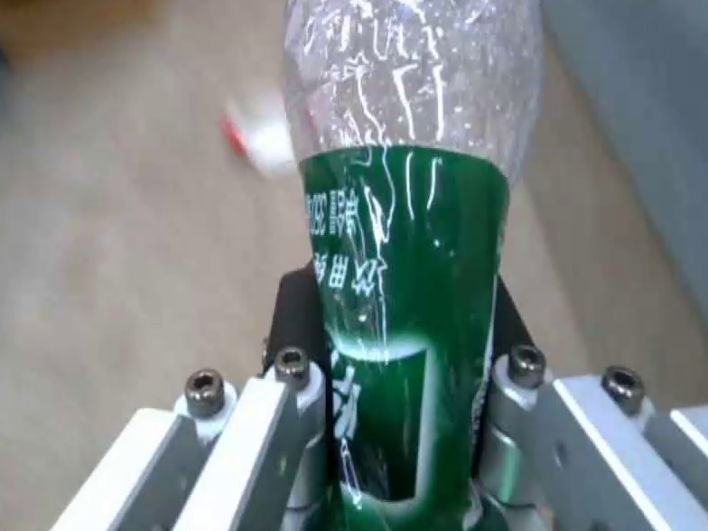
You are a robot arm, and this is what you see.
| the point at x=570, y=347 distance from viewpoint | 46.3 cm |
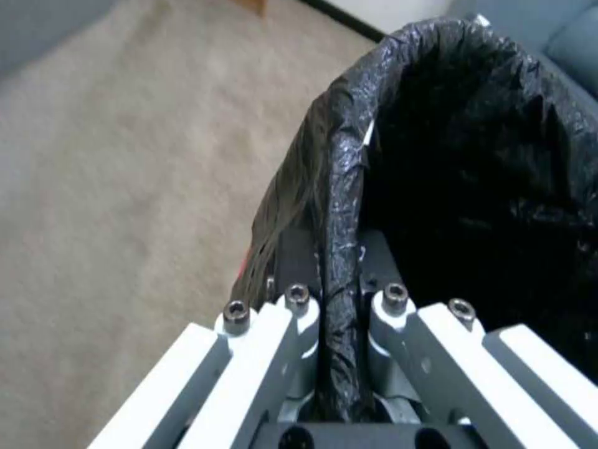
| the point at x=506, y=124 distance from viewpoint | 17.4 cm |
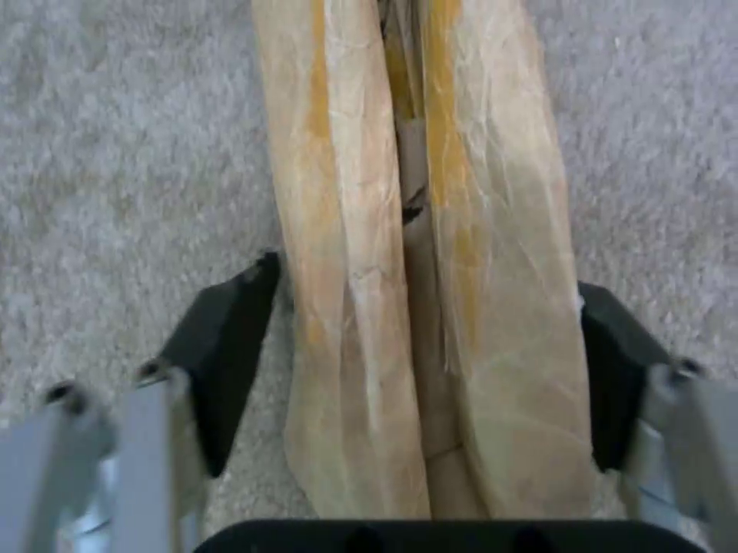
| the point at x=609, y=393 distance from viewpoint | 8.7 cm |
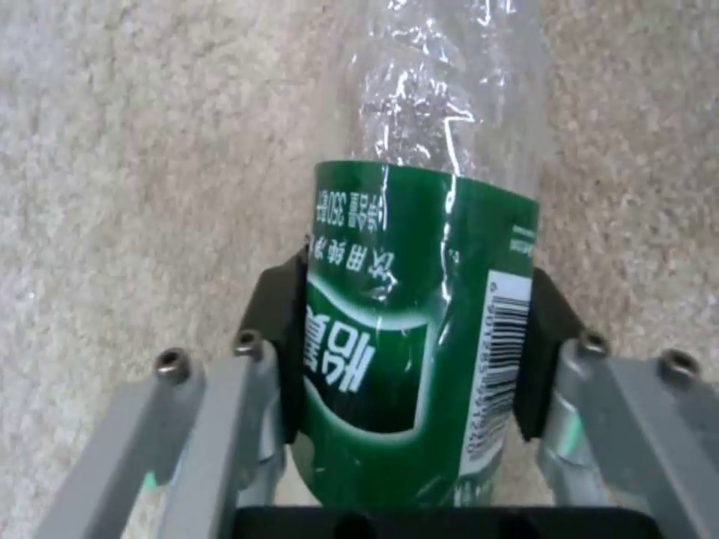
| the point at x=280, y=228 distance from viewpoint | 13.3 cm |
